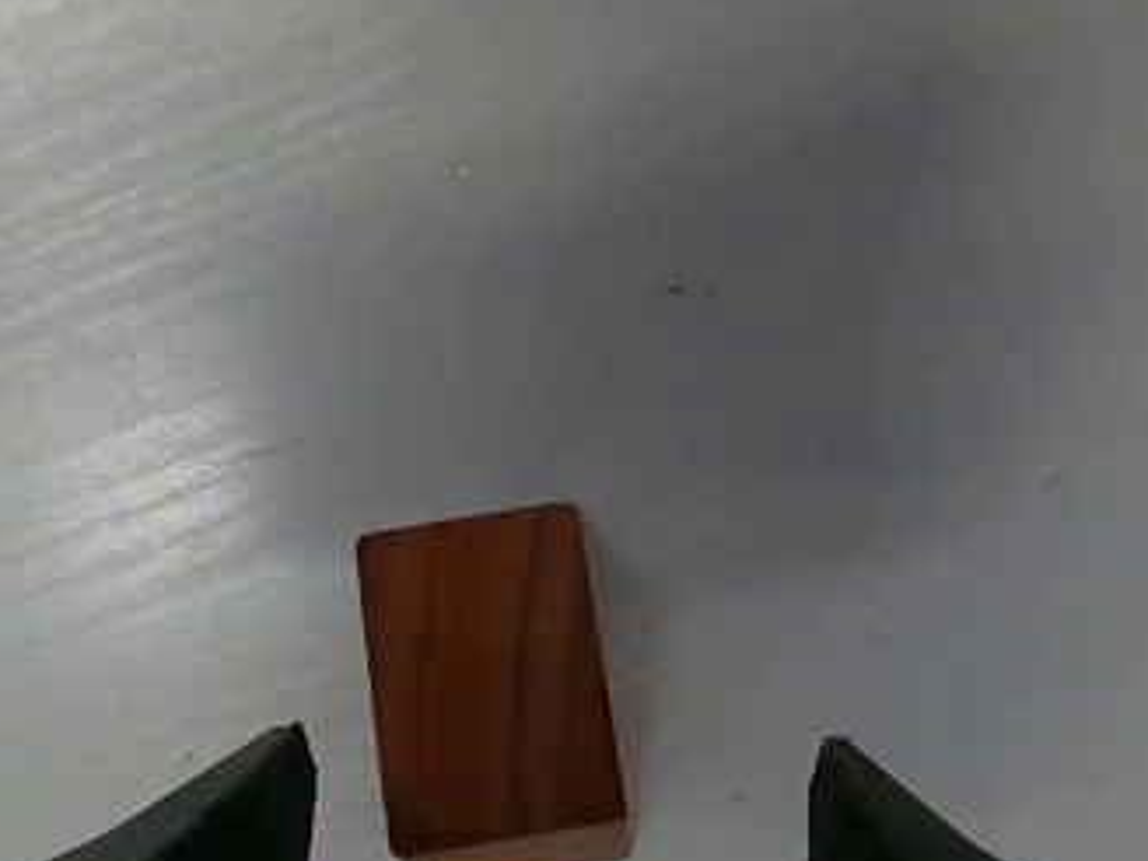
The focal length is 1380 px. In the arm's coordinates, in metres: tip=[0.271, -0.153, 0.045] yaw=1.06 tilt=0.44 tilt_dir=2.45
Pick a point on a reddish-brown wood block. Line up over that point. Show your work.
Reddish-brown wood block: pixel (491, 708)
Spot straight below the gripper: (544, 630)
Offset right in the image: about -0.007 m
Offset up in the image: about -0.008 m
Image right, in the arm's axes = (cos(yaw), sin(yaw)) = (cos(1.06), sin(1.06)) = (0.489, 0.872)
Image up, in the arm's axes = (-sin(yaw), cos(yaw)) = (-0.872, 0.489)
Move = offset right * image right + offset up * image up = -0.007 * (0.489, 0.872) + (-0.008) * (-0.872, 0.489) = (0.004, -0.010) m
New position = tip + move = (0.271, -0.153) + (0.004, -0.010) = (0.275, -0.163) m
Length of the move = sqrt(0.004^2 + (-0.010)^2) = 0.011 m
Lined up before moving (within 0.02 m)? 0.011 < 0.02, so yes
